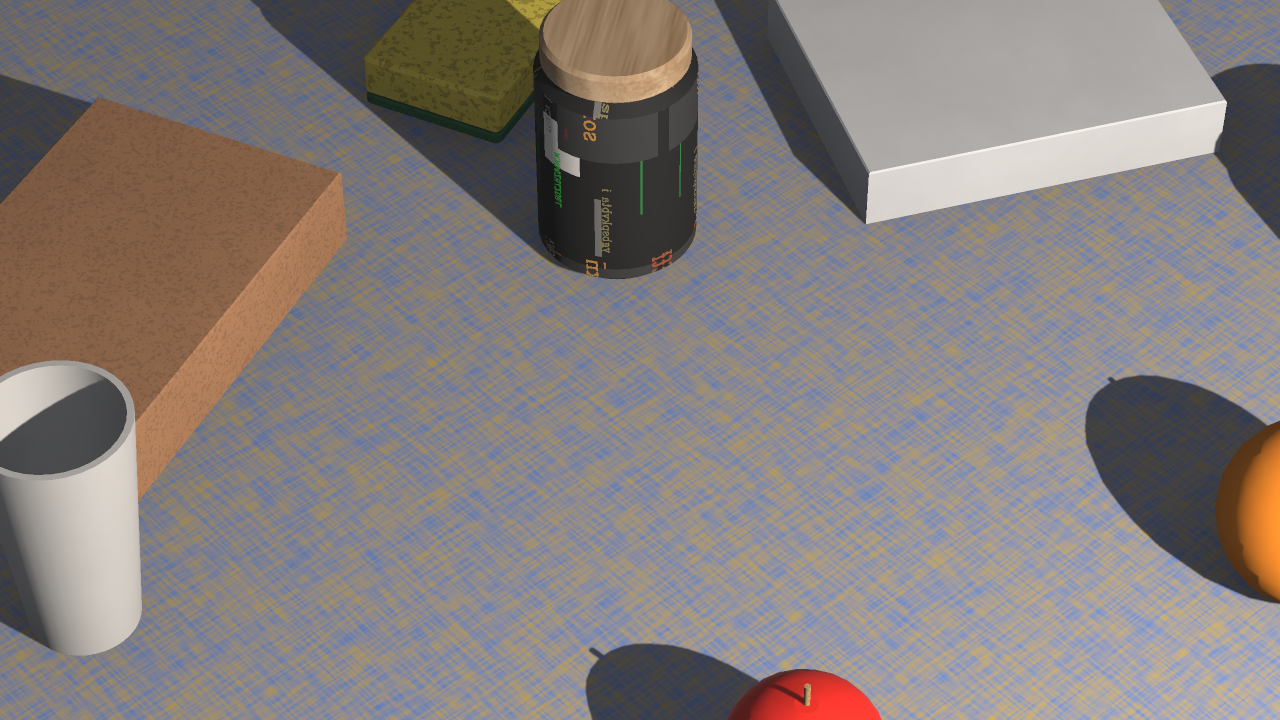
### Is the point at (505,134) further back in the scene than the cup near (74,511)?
Yep

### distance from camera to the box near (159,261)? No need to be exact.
5 ft

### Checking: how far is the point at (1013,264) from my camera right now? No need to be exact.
5 ft

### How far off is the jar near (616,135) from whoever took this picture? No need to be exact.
5 ft

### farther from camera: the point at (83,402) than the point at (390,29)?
Nope

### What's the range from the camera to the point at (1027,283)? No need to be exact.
5 ft

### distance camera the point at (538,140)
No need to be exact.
5 ft

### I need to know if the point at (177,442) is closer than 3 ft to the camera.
Nope

